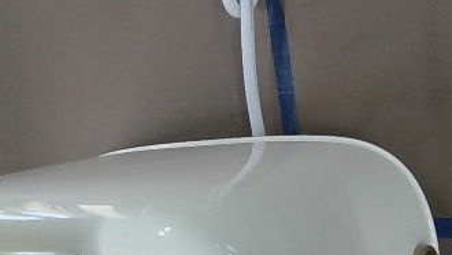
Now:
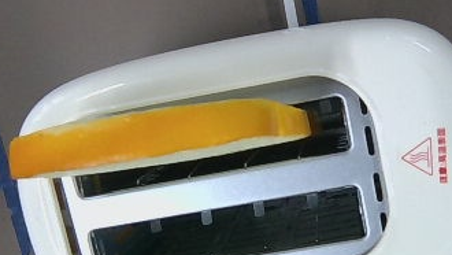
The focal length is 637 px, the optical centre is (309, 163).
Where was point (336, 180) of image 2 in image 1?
out of view
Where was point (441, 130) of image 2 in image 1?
out of view
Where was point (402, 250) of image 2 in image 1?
out of view
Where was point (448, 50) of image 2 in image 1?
out of view
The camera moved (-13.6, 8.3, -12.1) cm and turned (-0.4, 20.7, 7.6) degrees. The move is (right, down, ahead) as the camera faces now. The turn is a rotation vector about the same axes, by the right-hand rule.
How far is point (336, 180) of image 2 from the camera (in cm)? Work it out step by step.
In image 1: out of view, so can't triangulate
Estimated depth ≈ 29.3 cm
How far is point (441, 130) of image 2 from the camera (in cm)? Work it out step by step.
In image 1: out of view, so can't triangulate
Estimated depth ≈ 28.2 cm
